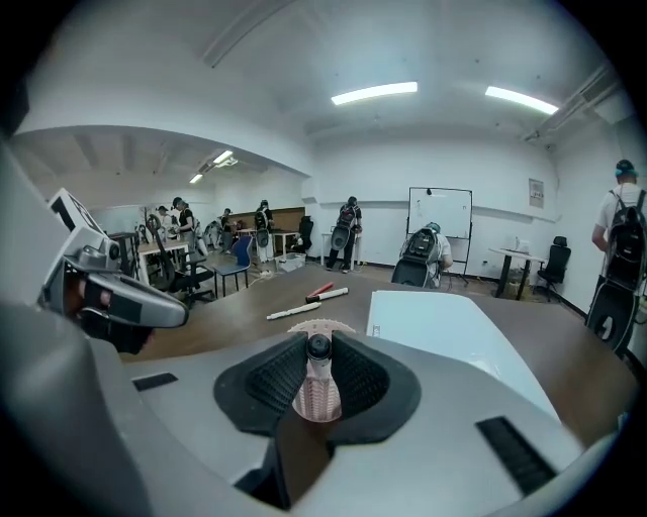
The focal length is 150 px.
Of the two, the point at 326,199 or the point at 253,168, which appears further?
the point at 253,168

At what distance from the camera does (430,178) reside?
2356 mm

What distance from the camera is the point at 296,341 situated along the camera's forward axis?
0.312 feet

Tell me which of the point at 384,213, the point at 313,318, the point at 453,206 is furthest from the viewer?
the point at 384,213

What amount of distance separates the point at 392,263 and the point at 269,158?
314.5 centimetres

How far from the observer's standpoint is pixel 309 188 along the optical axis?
3.603 meters

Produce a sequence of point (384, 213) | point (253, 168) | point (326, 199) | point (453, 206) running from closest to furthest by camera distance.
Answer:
point (453, 206)
point (384, 213)
point (326, 199)
point (253, 168)

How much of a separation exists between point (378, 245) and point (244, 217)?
4.100 metres

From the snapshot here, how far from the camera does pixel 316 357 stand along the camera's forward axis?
3.80 inches

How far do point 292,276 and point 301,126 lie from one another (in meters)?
3.736

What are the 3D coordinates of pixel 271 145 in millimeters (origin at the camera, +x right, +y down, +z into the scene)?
(-905, -1979, 2320)

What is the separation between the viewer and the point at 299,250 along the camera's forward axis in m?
3.703

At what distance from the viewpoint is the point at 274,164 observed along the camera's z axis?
2634 millimetres

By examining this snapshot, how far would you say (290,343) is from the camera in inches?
3.54

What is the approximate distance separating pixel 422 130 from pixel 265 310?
3848 mm

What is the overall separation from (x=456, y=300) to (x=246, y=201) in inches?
215.38

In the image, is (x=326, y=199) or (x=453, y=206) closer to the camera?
(x=453, y=206)

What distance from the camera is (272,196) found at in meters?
4.160

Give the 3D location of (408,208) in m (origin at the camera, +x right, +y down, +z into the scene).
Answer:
(1.665, -0.910, 2.624)

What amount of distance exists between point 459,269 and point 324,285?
10.245 feet

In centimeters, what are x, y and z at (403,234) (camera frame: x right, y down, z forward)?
(165.2, -42.7, 284.6)

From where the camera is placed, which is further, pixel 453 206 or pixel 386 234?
pixel 386 234

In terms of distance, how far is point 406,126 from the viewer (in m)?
2.323
